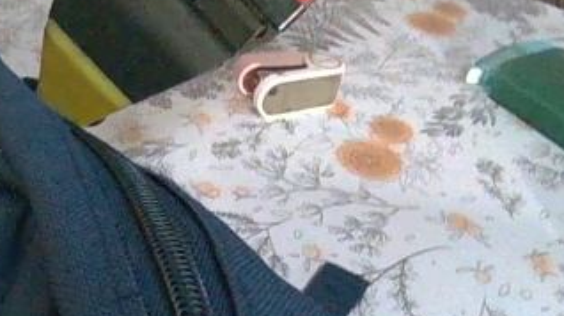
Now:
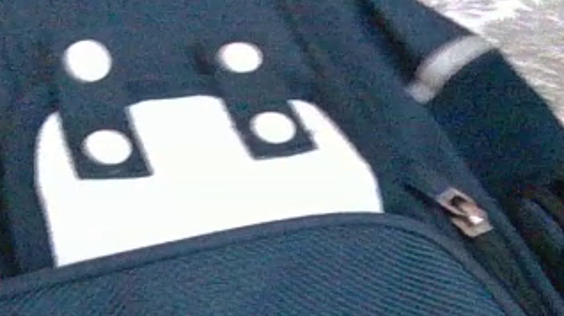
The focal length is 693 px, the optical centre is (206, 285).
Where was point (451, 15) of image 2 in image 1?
hidden
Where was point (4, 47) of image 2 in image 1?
out of view
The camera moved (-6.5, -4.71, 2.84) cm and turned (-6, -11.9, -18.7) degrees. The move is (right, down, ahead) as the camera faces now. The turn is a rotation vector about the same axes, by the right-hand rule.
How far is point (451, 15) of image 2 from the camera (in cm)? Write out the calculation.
Same point in image 1: hidden, so can't triangulate
Estimated depth ≈ 42.2 cm
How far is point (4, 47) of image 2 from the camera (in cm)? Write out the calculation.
Same point in image 1: out of view, so can't triangulate
Estimated depth ≈ 23.6 cm
